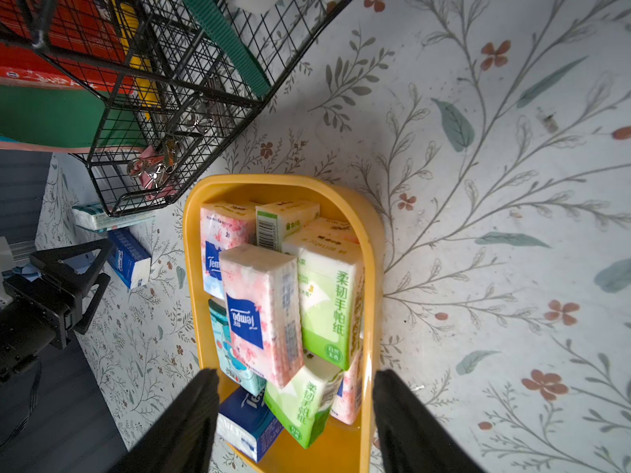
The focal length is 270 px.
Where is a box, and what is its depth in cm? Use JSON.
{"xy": [130, 260], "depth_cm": 37.4}
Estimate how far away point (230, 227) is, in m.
0.201
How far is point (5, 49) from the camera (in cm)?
23.9
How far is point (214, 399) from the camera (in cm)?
9.7
